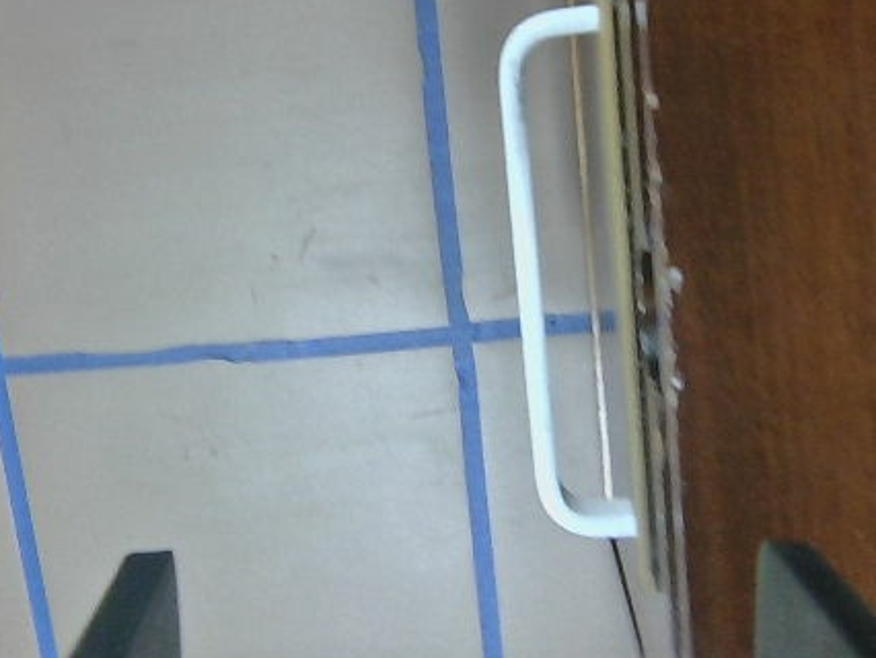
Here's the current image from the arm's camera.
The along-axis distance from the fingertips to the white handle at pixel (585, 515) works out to 6.5 inches.
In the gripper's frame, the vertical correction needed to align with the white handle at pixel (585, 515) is 2.4 inches down.
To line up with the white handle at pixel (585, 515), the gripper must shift right.
